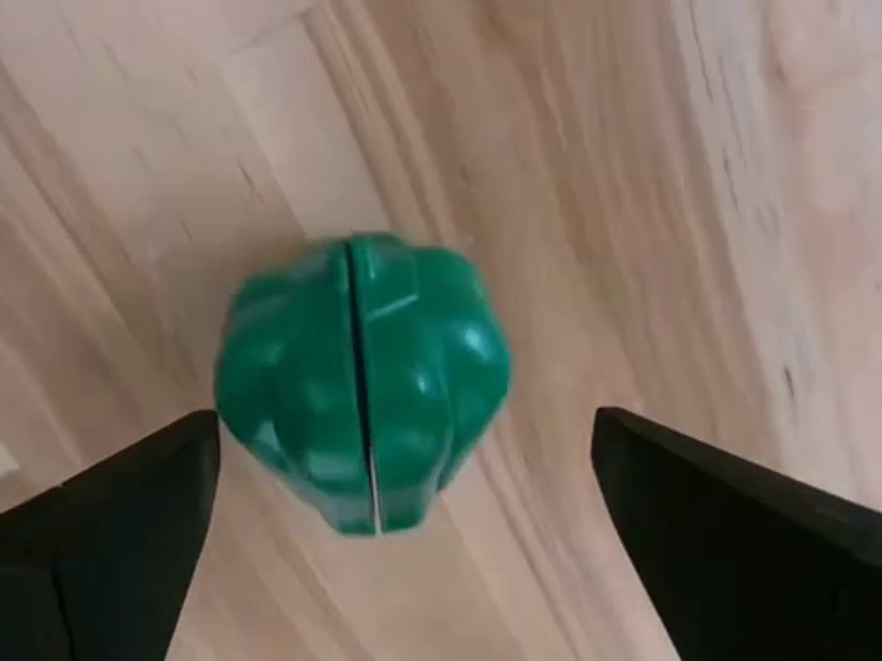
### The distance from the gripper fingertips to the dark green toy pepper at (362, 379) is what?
approximately 2.5 cm

